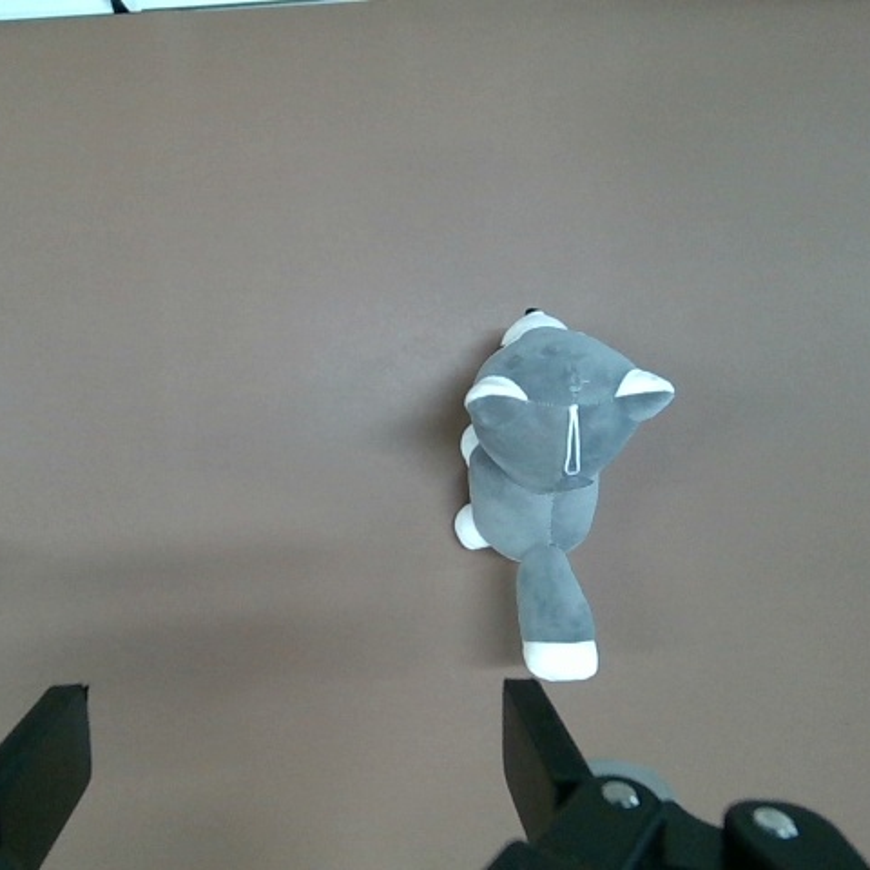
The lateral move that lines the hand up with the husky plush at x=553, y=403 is 0.15 metres right.
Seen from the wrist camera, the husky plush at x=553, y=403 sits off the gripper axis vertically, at 0.05 metres up.
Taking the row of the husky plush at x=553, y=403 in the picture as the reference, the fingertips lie below it.
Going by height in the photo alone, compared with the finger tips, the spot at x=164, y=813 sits lower.
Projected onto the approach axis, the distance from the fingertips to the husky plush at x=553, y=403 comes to 0.31 metres.
